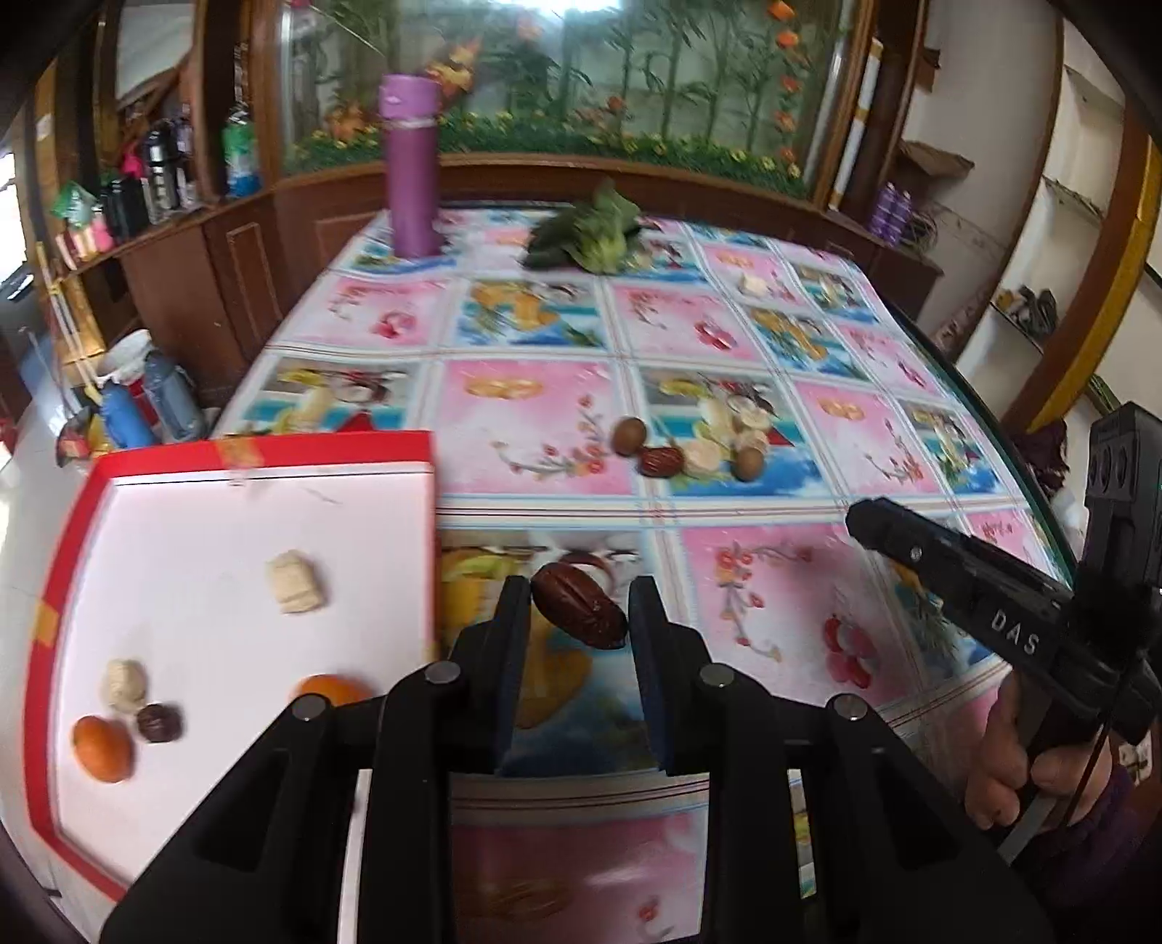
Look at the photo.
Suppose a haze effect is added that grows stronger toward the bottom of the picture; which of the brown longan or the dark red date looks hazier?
the dark red date

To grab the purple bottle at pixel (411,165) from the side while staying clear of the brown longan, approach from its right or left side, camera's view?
left

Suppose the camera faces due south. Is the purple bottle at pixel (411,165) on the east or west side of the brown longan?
east

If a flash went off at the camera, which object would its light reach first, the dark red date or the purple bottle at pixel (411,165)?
the dark red date

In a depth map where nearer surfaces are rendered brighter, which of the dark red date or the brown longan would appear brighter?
the dark red date

